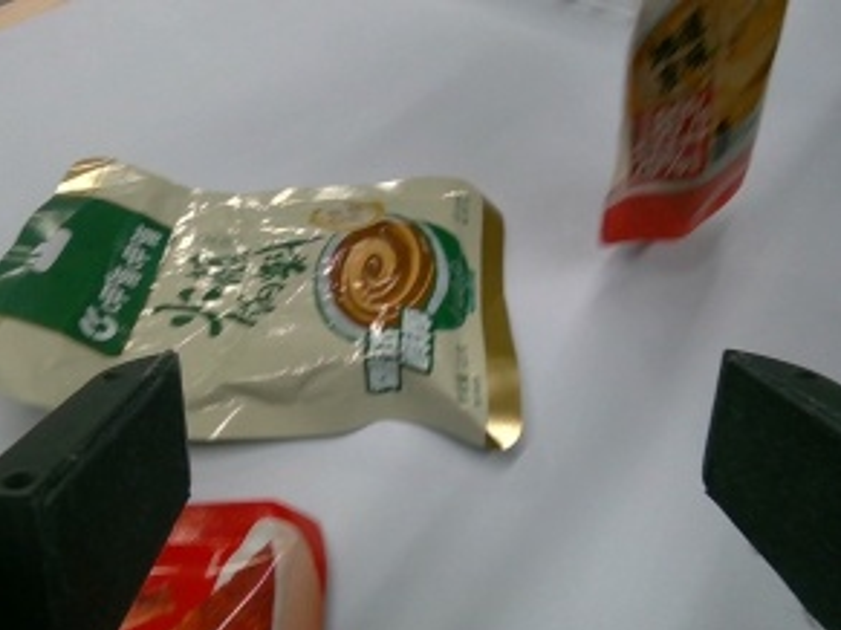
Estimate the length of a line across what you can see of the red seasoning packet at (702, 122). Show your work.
Actual span ≈ 4.4 cm
Edge pixels: (624, 109), (755, 131)
Span in pixels = √((755 - 624)² + (131 - 109)²) = 133 px
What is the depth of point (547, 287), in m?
0.231
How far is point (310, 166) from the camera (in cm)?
28.4
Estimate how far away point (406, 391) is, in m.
0.190
